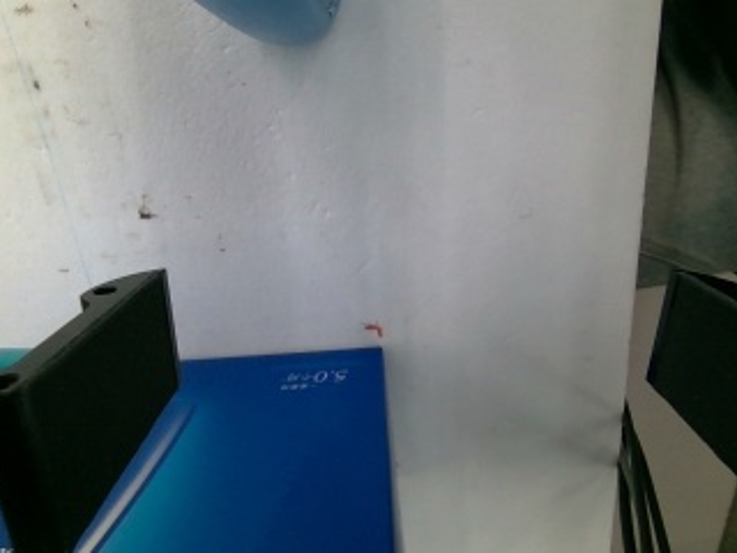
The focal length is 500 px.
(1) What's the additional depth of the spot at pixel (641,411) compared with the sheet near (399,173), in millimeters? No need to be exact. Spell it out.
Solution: Eight hundred forty-one millimetres.
